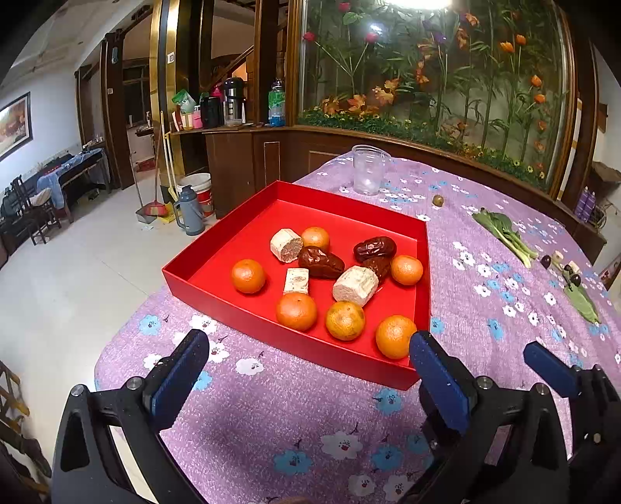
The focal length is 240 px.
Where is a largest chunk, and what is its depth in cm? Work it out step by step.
Position in the image: (355, 285)
Edges: (336, 281), (377, 290)
Size in pixels = sqrt((377 - 336)^2 + (290 - 281)^2) = 42 px
True size: about 3.9 cm
Distance from the camera = focal length * true size / size in pixels = 240 * 3.9 / 42 = 22.3 cm
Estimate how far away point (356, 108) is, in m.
1.178
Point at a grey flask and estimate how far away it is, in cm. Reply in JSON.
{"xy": [190, 211], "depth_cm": 154.0}
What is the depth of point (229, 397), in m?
0.146
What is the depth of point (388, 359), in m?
0.177
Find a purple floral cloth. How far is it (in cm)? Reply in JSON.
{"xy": [295, 419], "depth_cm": 13.9}
